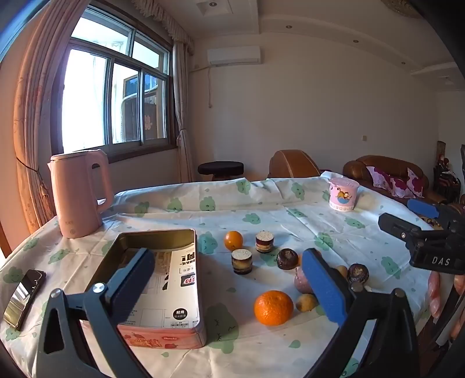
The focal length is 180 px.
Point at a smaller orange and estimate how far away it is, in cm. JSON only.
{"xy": [233, 240], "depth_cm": 31.2}
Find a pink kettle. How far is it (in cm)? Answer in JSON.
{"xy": [80, 192], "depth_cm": 33.3}
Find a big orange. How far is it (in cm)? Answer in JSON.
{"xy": [273, 307], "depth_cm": 16.1}
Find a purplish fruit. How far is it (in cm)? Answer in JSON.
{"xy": [301, 282], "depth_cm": 19.7}
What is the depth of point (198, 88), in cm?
233.5
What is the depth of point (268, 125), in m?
2.369
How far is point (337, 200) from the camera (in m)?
0.457
